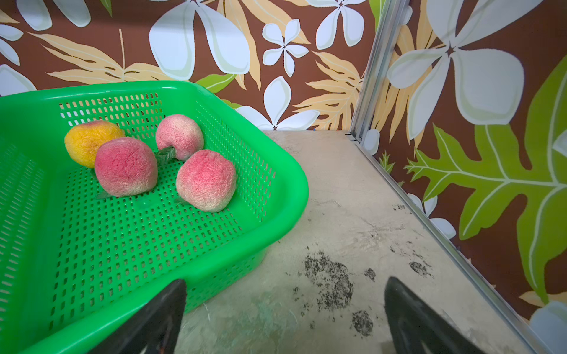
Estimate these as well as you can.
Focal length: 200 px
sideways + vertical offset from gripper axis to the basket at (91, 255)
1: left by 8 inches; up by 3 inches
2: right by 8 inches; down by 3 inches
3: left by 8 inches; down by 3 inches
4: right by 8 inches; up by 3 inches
3

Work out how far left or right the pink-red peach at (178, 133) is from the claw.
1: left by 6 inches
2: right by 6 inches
1

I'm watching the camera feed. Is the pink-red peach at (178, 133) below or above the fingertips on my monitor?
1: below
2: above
2

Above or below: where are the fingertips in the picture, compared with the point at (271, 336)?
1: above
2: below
1

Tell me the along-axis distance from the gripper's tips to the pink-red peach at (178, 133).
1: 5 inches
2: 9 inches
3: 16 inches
2

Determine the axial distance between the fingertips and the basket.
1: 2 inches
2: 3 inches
2

